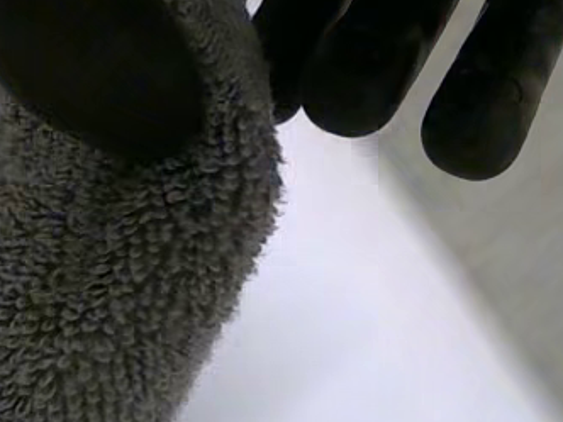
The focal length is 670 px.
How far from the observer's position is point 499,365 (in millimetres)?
627

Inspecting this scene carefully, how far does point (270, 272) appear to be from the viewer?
508 mm

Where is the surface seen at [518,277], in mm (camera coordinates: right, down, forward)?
(214, 59, 614)

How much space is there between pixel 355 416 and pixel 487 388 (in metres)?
0.169

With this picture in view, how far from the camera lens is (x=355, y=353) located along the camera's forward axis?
51.9cm

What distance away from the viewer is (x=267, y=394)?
0.449m

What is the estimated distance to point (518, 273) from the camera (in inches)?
24.15

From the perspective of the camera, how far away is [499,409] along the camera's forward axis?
591mm

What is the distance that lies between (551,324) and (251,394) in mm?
305

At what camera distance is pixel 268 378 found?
17.92 inches

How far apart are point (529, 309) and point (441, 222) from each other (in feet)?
0.363

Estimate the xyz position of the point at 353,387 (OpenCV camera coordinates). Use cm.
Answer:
(5.3, 12.9, 50.0)

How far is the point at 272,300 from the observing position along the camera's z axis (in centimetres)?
49.3

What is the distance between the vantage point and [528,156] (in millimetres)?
592

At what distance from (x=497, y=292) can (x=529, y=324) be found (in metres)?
0.039

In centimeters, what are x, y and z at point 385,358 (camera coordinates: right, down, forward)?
(8.2, 11.6, 53.8)

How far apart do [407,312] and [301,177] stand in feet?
0.491
